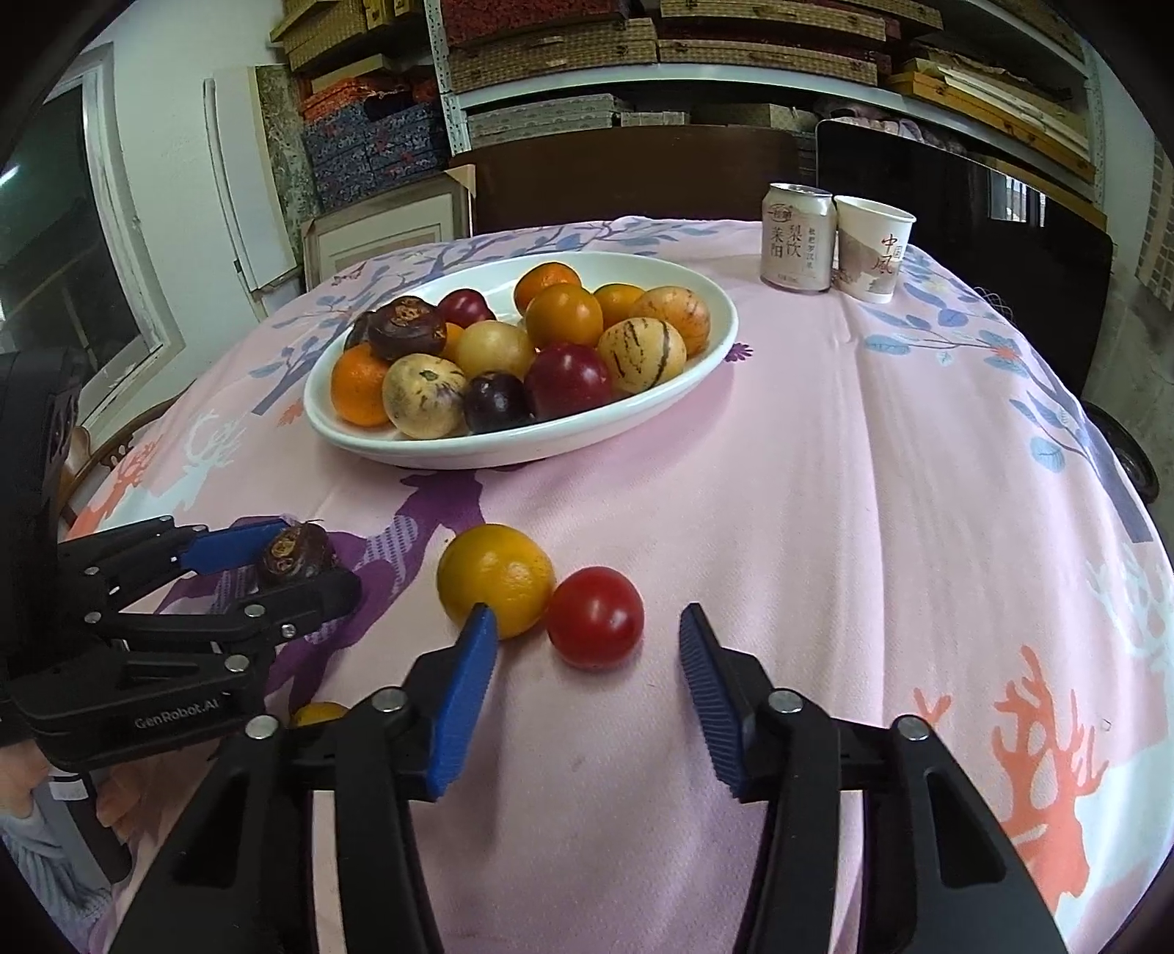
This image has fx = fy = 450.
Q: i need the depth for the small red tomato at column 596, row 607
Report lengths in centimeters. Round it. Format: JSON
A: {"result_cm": 12}
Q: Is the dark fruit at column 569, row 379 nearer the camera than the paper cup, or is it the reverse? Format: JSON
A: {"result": "dark fruit"}
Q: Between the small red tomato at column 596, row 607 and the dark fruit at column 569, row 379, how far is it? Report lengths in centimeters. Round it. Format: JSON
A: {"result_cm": 10}
